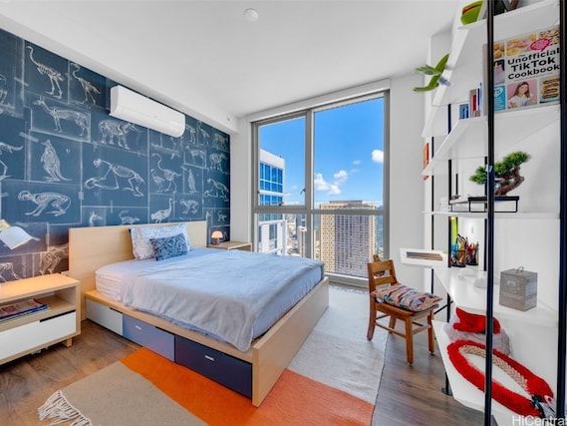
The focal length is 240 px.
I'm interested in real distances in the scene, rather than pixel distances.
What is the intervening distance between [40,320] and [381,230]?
3.79 meters

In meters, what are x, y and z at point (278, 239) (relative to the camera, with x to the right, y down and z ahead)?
(-0.11, 0.53, 4.67)

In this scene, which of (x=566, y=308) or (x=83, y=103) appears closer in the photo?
(x=566, y=308)

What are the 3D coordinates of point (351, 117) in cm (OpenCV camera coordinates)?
(105, -149, 377)

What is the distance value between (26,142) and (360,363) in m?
3.43

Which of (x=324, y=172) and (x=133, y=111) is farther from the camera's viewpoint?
(x=324, y=172)

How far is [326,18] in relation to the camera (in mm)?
2220

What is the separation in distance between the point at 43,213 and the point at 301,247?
3335 millimetres

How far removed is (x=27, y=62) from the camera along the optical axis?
2.08m

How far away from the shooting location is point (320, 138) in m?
3.98

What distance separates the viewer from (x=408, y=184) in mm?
3249

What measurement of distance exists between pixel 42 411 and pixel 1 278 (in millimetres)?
1286

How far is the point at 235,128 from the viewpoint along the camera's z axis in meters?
4.47

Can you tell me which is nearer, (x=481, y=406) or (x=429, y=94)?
(x=481, y=406)

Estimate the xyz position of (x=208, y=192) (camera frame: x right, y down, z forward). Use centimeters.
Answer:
(-133, -37, 416)

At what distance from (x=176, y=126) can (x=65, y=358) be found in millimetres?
2790

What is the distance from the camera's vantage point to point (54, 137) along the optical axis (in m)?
2.25

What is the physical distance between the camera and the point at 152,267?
91.6 inches

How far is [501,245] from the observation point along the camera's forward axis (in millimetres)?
1413

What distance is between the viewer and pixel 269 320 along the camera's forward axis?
1.66 metres

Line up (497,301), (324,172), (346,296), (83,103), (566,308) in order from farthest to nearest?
(324,172)
(346,296)
(83,103)
(497,301)
(566,308)

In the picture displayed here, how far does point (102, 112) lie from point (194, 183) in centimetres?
151

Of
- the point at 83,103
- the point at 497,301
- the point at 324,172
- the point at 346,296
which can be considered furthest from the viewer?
the point at 324,172
